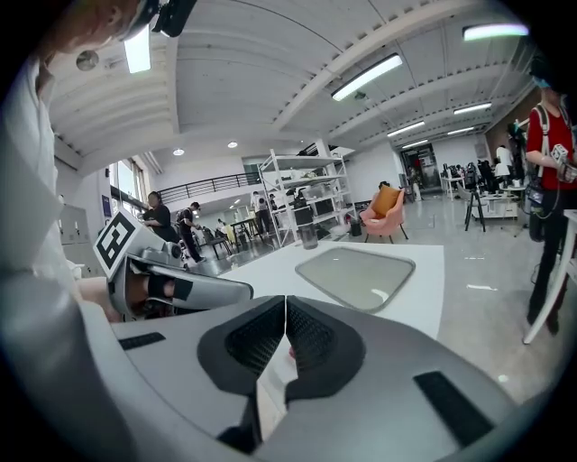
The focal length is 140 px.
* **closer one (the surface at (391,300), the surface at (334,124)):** the surface at (391,300)
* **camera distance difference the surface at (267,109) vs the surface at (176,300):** 1.99 metres
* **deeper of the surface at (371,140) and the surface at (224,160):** the surface at (224,160)
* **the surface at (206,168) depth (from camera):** 6.45 metres
